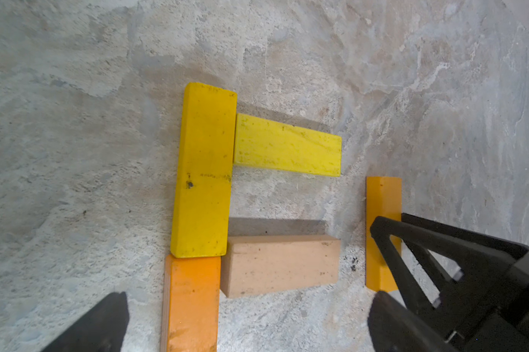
Can you see if the orange block at x=191, y=298 is left of the fingertips?
=> Yep.
Can you see if the yellow side bar at x=277, y=145 is left of the fingertips?
=> Nope.
Approach-axis distance from fingertips to the yellow side bar at x=277, y=145, please.
=> Roughly 8.4 cm.
how far is the yellow side bar at x=277, y=145 off the gripper line vertically in the hand cam
=> Up by 2.1 cm.
Teleop check — nudging the hand 1 cm forward, would it still be short of the orange block at x=191, y=298?
=> Yep.
